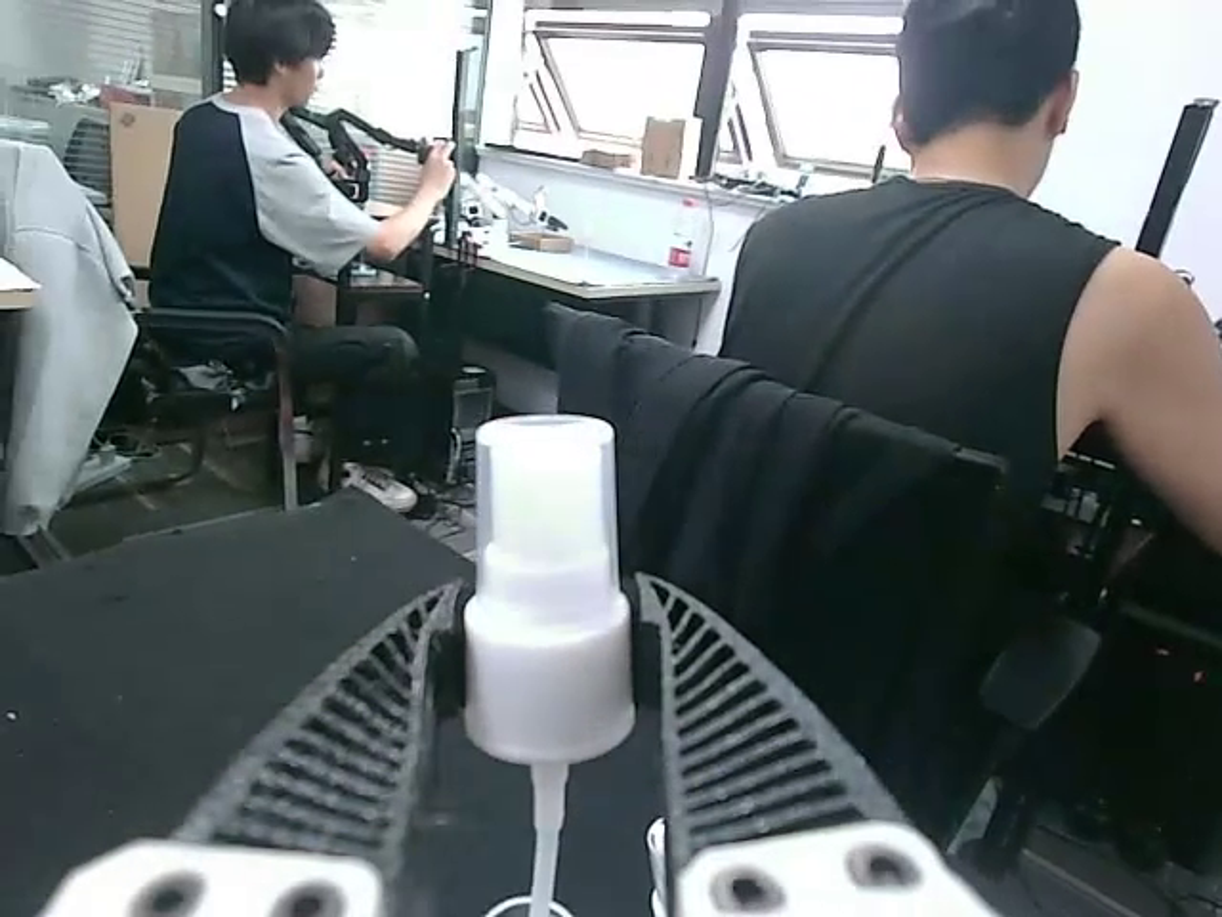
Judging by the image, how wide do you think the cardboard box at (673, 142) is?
Side to side, the width of the cardboard box at (673, 142) is about 0.16 meters.

